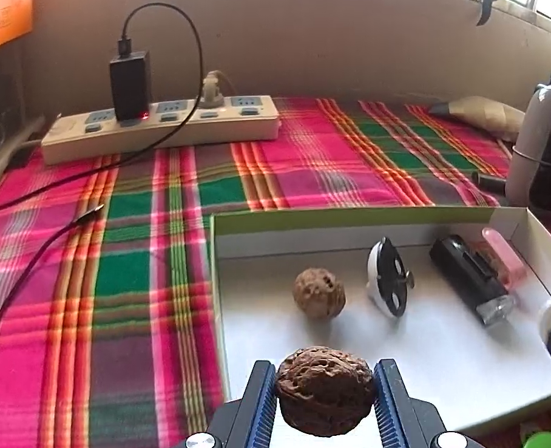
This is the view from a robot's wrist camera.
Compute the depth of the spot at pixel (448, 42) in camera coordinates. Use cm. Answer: about 49.3 cm
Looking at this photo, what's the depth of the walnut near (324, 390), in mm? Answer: about 96 mm
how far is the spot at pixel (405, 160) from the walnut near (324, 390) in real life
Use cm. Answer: about 31.8 cm
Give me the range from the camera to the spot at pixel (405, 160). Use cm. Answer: about 36.8 cm
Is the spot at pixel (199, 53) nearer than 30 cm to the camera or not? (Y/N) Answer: N
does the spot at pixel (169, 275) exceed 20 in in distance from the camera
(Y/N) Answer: N
